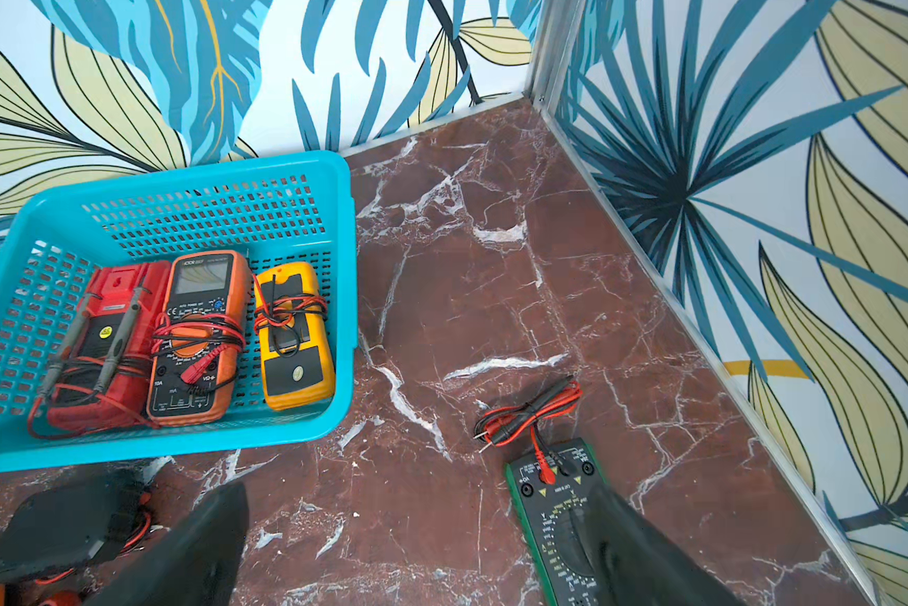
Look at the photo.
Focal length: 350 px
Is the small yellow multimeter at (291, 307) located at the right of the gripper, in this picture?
No
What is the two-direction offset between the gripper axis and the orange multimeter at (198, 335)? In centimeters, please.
Left by 21.6 cm and down by 9.8 cm
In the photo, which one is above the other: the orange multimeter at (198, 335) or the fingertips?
The orange multimeter at (198, 335)
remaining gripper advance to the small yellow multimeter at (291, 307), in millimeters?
262 mm
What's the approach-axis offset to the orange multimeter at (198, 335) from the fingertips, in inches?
9.4 in
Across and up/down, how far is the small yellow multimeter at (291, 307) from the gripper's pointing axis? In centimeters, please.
Left by 12.6 cm and down by 8.1 cm
